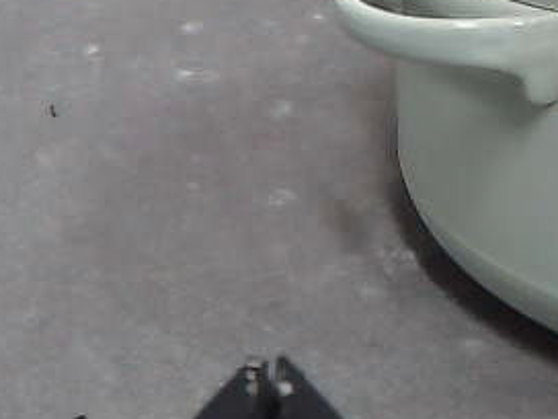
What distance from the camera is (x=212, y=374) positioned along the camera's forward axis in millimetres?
315

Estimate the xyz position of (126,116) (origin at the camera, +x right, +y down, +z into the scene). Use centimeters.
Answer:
(-8.1, -5.0, 49.4)

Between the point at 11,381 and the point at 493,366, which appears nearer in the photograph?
the point at 493,366

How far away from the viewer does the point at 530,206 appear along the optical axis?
0.868ft

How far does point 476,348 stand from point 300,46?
0.276 metres

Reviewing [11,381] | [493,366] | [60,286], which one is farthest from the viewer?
[60,286]

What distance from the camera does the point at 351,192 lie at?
1.312ft

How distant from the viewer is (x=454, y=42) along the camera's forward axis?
23.4cm

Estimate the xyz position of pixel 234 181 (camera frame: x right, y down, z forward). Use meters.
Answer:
(-0.020, -0.013, 0.420)

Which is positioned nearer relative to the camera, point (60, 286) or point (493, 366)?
point (493, 366)

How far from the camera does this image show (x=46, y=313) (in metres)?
0.355

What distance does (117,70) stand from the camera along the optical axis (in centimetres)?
54.8

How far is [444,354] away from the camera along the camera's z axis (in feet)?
1.012

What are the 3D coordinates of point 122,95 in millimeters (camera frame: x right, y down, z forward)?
(-88, -64, 519)

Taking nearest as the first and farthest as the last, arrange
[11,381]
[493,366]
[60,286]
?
[493,366]
[11,381]
[60,286]

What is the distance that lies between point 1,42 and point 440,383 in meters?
0.431

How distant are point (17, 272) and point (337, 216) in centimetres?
13.4

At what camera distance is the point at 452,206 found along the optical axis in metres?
0.302

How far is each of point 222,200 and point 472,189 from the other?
149mm

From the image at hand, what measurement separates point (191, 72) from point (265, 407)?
43.2 centimetres

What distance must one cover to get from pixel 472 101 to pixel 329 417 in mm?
174

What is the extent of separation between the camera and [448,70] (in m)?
0.271
